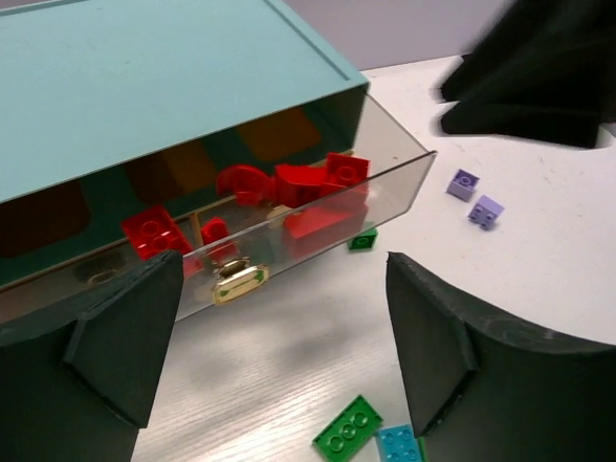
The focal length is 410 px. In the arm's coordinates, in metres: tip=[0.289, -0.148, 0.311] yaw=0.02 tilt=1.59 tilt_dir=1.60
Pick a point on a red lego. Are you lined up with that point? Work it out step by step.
Red lego: pixel (152, 232)
Spot straight below the gripper: (262, 441)
Error right in the image ≈ -0.090 m
Error up in the image ≈ 0.098 m
Image right, in the arm's axes = (cos(yaw), sin(yaw)) = (cos(0.02), sin(0.02)) = (1.000, 0.020)
Image up, in the arm's axes = (-sin(yaw), cos(yaw)) = (-0.020, 1.000)
Move = error right × image right + error up × image up = -0.090 × (1.000, 0.020) + 0.098 × (-0.020, 1.000) = (-0.092, 0.096) m
Target = tip + move = (0.289, -0.148) + (-0.092, 0.096) = (0.197, -0.052) m
Distance to move = √((-0.092)² + 0.096²) = 0.133 m
Lined up (within 0.02 m)? 0.133 ≥ 0.02, so no
